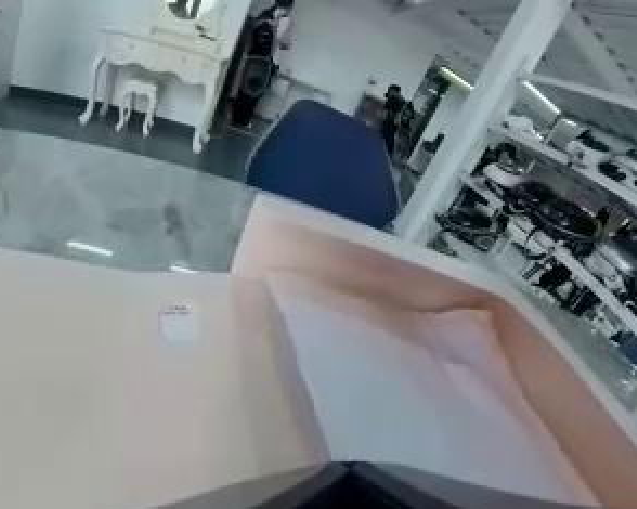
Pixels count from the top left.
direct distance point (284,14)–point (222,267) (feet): 14.2
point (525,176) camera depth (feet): 6.6
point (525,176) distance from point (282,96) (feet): 12.6
